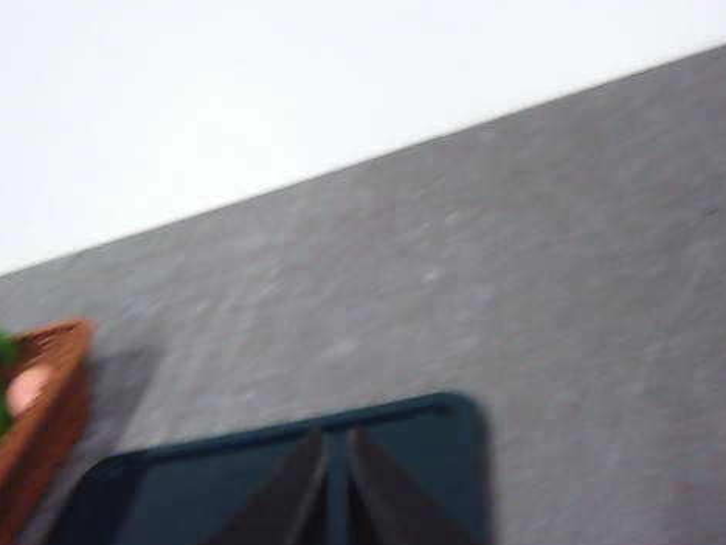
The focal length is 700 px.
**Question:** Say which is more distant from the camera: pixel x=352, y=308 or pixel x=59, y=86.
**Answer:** Pixel x=59, y=86.

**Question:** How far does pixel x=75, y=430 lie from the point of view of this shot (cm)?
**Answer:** Around 49.5 cm.

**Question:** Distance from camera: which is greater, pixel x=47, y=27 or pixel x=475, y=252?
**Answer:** Pixel x=47, y=27.

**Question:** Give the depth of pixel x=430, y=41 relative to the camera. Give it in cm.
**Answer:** Around 68.4 cm.

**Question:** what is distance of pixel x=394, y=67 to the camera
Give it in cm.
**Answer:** Around 70.1 cm.

